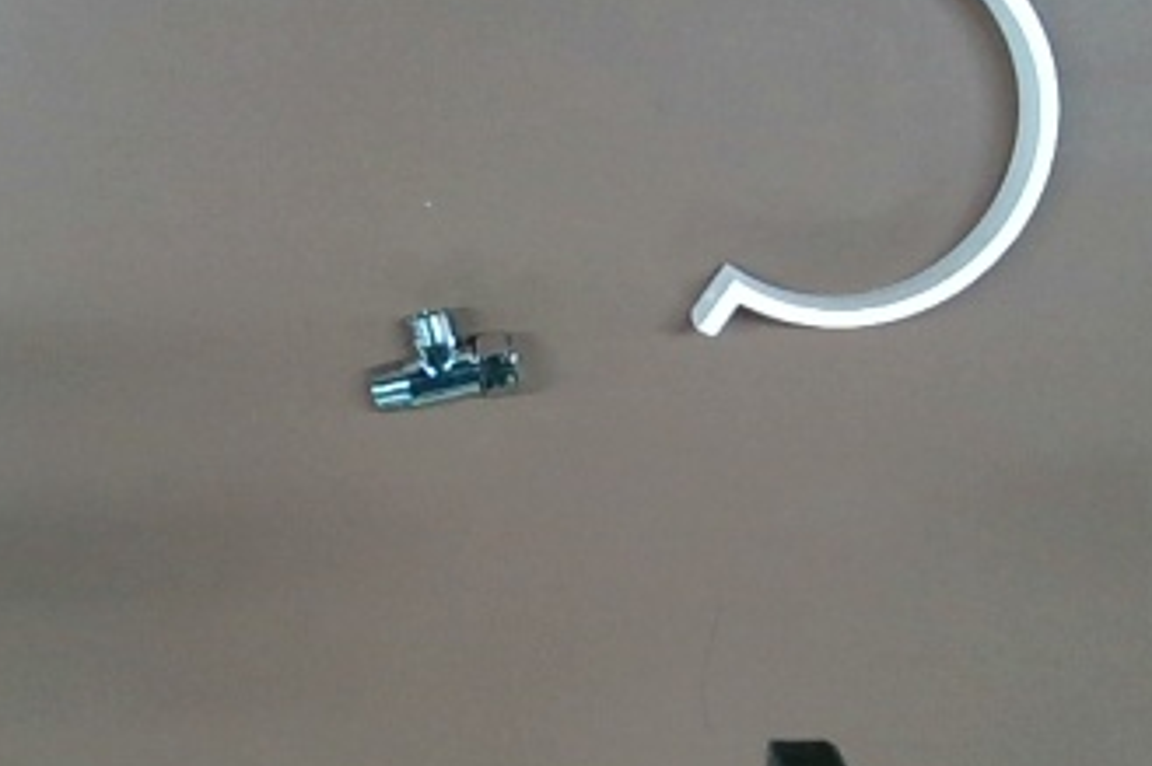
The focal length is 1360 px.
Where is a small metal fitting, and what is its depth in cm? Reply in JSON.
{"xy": [453, 365], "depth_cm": 53.8}
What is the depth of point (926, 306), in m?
0.522
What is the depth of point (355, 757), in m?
0.585
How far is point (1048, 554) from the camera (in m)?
0.556
